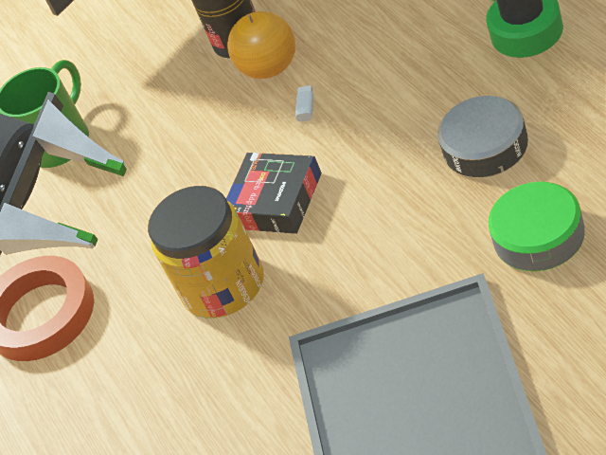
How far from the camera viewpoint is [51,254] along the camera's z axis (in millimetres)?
1567

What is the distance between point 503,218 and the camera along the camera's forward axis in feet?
4.516

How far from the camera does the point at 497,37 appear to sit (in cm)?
154.7

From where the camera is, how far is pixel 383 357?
135.3 cm

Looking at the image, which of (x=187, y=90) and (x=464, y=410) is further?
(x=187, y=90)

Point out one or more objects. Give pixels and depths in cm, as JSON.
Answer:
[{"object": "can", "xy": [536, 226], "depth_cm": 136.0}, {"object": "plug", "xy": [304, 103], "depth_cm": 158.7}]

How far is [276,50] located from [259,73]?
33 millimetres

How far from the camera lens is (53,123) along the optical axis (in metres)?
1.079

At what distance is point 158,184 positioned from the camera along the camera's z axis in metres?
1.589

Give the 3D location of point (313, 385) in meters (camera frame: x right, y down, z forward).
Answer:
(0.010, 0.142, 1.355)

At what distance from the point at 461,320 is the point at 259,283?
207mm

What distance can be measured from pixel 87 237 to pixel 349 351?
377mm

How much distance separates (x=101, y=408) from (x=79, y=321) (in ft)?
0.343

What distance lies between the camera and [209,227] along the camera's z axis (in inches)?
54.14

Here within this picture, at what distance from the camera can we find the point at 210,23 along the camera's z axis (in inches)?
65.10

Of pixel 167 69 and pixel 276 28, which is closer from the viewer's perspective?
pixel 276 28

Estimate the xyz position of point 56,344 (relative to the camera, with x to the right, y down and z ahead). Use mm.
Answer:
(-241, 114, 1469)
